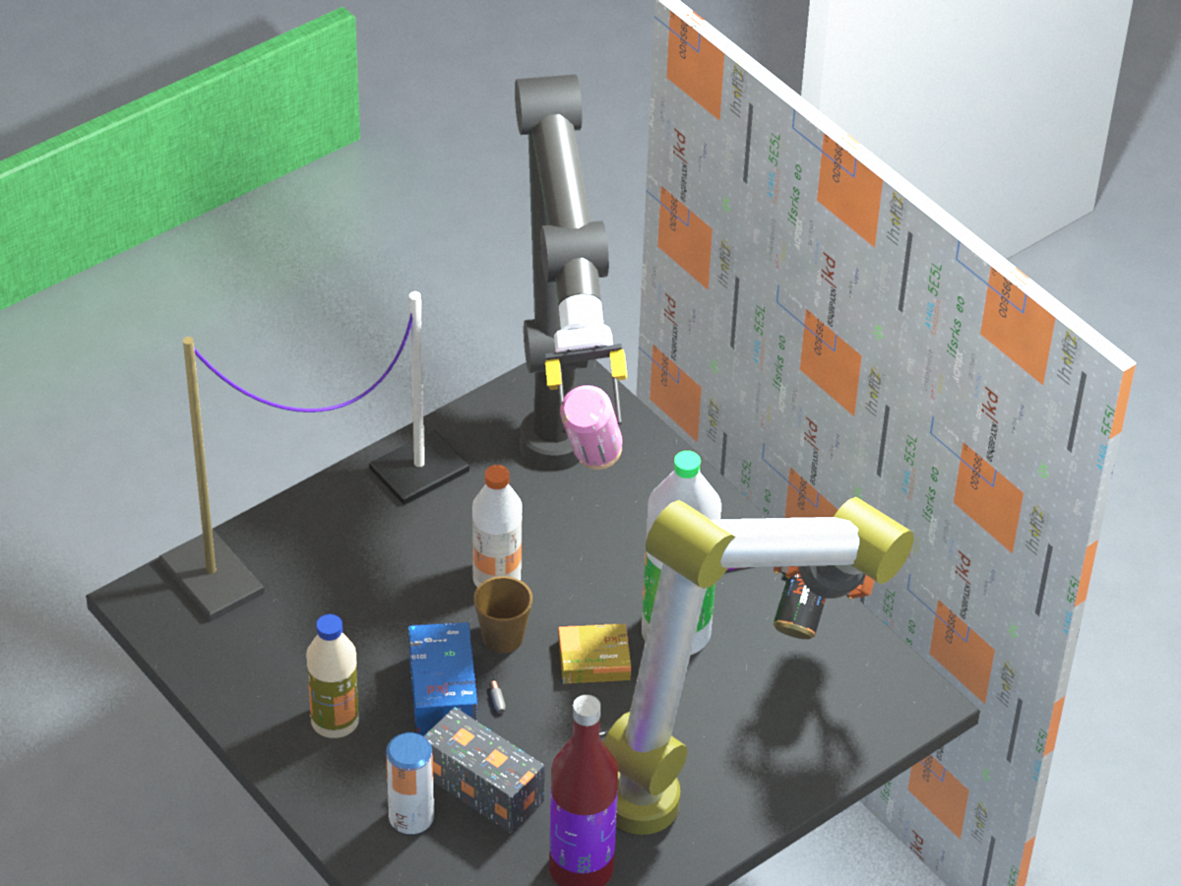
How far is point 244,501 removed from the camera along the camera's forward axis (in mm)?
4838

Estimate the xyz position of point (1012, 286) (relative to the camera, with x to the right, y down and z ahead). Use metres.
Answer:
(0.490, -0.181, 3.589)

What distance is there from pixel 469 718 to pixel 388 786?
0.140 m

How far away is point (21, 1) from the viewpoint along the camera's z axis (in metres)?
5.688

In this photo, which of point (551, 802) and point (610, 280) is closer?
point (551, 802)

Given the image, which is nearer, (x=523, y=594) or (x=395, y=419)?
(x=523, y=594)

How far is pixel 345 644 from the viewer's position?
12.040 feet

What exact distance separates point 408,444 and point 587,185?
1.386 meters

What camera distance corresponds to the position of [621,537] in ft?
13.112

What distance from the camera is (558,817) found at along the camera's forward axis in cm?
352.4

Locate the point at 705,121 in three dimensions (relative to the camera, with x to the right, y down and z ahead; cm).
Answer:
(14.8, -41.4, 397.4)

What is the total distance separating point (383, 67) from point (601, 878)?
7.679 feet

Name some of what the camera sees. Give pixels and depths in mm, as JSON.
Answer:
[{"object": "bottle", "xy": [583, 803], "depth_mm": 3484}, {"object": "box", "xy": [441, 672], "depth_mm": 3754}]

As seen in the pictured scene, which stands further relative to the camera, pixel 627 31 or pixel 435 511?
pixel 627 31

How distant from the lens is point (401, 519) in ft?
13.153

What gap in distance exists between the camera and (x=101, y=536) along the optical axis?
4.781 metres

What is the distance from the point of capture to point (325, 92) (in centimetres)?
530.5

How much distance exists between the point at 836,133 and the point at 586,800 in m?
0.883
